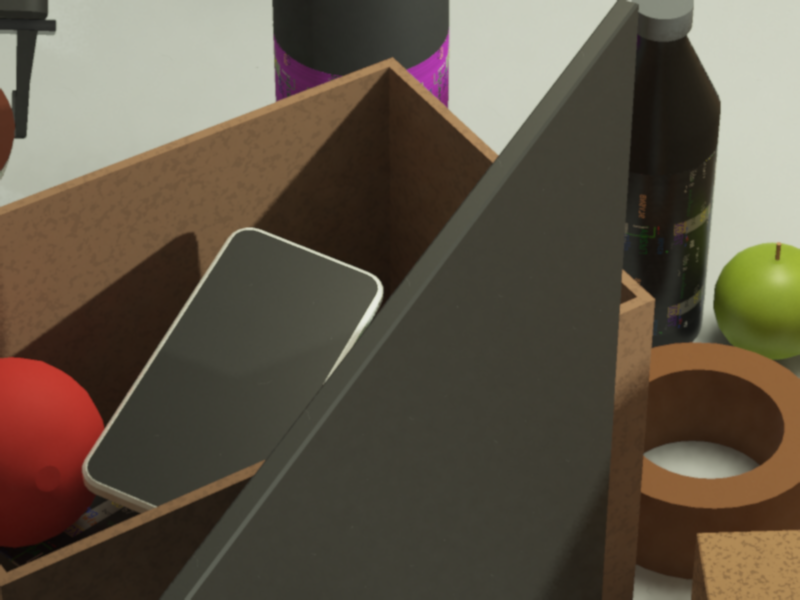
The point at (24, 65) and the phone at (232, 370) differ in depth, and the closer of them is the phone at (232, 370).
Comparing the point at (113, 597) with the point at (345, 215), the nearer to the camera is the point at (113, 597).
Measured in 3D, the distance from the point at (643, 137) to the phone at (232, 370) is 1 foot.
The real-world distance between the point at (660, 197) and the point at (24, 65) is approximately 1 foot.
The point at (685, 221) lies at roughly 5 feet from the camera.
